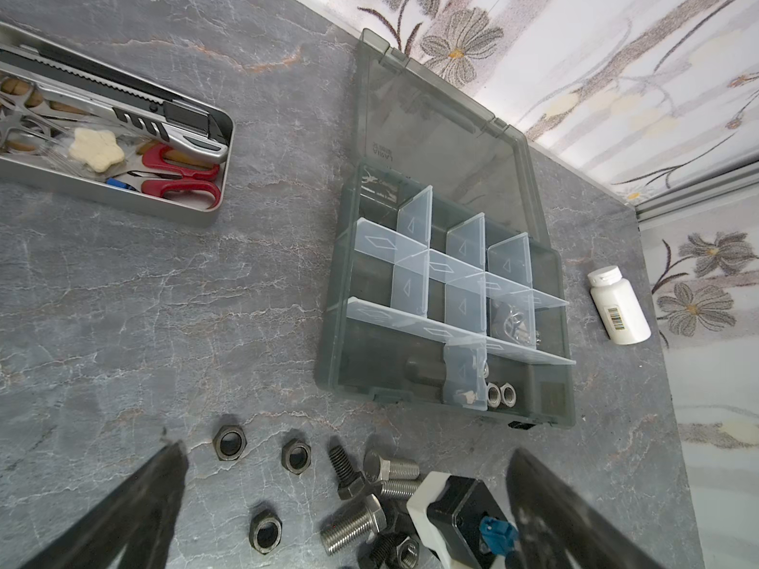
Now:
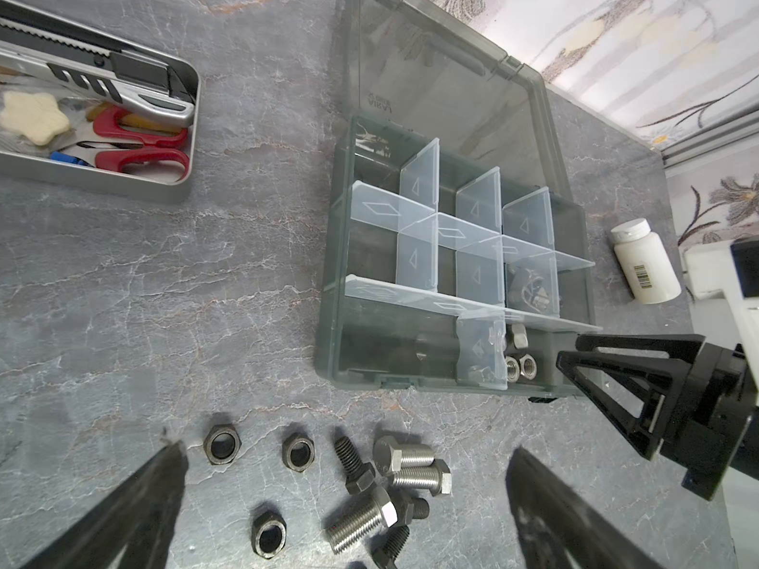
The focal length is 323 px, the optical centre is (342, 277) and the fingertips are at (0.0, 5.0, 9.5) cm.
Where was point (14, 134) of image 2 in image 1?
[79, 162]
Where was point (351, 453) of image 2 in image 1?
[344, 461]
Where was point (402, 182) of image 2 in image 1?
[399, 220]
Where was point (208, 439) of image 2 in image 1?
[218, 436]
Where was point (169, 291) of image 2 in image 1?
[193, 302]
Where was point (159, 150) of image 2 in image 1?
[195, 181]
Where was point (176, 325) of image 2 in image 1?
[196, 332]
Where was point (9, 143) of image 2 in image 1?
[75, 169]
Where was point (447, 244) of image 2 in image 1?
[437, 277]
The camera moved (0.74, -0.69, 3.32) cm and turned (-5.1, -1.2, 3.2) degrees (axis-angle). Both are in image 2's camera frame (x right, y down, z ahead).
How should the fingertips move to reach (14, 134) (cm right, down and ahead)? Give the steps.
Match in image 1: (79, 162)
Lens distortion: small
Without the rotation = (79, 162) rotated by (5.1, 1.2, -3.2) degrees = (74, 146)
Parallax in x = 74 - 14 = 60 px
Pixels from centre = 74 - 342 = -268 px
Depth = (focal length × move right - pixels from centre × move ahead) / parallax = (323 × 0.74 - (-268) × 3.32) / 60 = (239.02 - (-889.76)) / 60 = 1128.78 / 60 = 18.8 cm
Right of the camera ≈ -19.2 cm
Down from the camera ≈ -7.8 cm
From the fingertips = (right, down, depth) - fingertips = (-19.2, -7.8, 18.8) - (0.0, 5.0, 9.5) = (-19.2, -12.8, 9.3) cm
Is that point where the fingertips would close? no
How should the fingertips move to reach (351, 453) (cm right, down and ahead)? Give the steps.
Match in image 1: (344, 461)
Lens distortion: small
Without the rotation = (344, 461) rotated by (5.1, 1.2, -3.2) degrees = (360, 424)
Parallax in y = 424 - 453 = -29 px
Pixels from centre = 424 - 277 = 147 px
Depth = (focal length × move down - pixels from centre × move ahead) / parallax = (323 × (-0.69) - 147 × 3.32) / (-29) = (-222.87 - 488.04) / (-29) = -710.91 / (-29) = 24.5 cm
Right of the camera ≈ 0.7 cm
Down from the camera ≈ 12.5 cm
From the fingertips = (right, down, depth) - fingertips = (0.7, 12.5, 24.5) - (0.0, 5.0, 9.5) = (0.7, 7.5, 15.0) cm
Is that point where the fingertips would close? no
